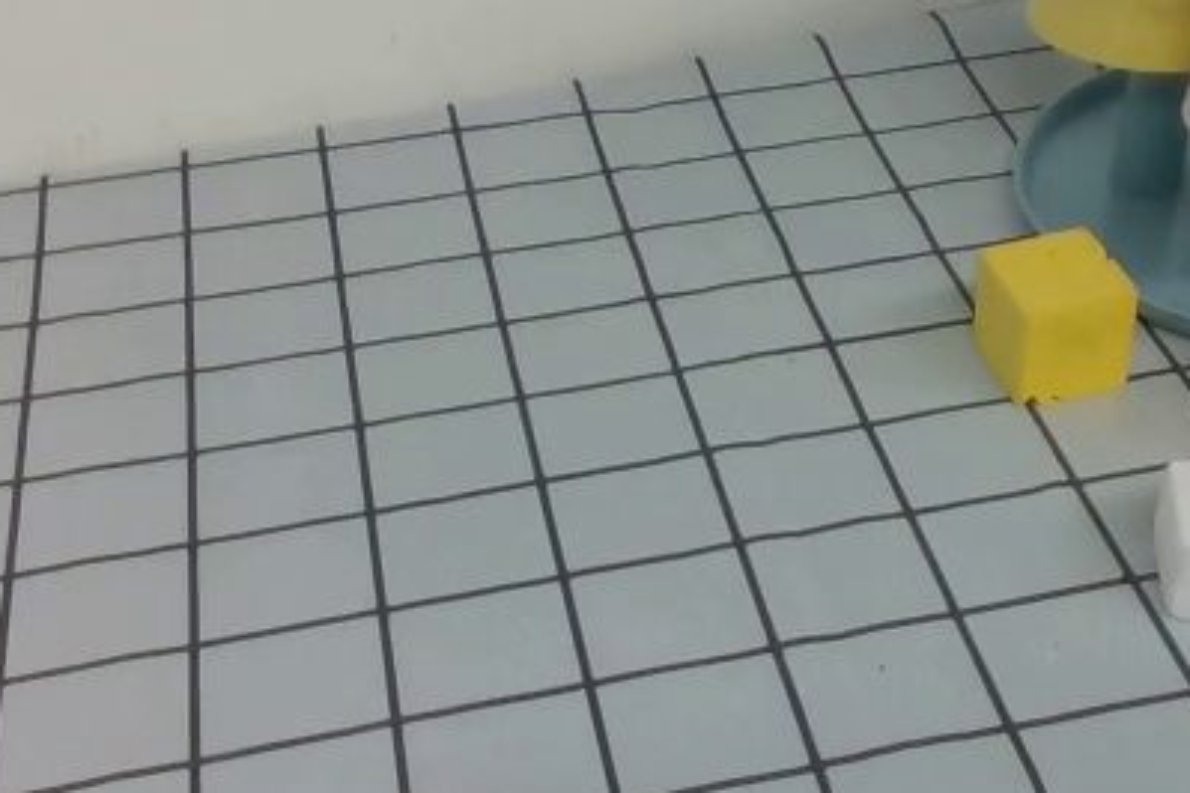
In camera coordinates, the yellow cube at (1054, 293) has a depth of 50.7 centimetres.
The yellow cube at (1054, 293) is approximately 4.6 centimetres in width.
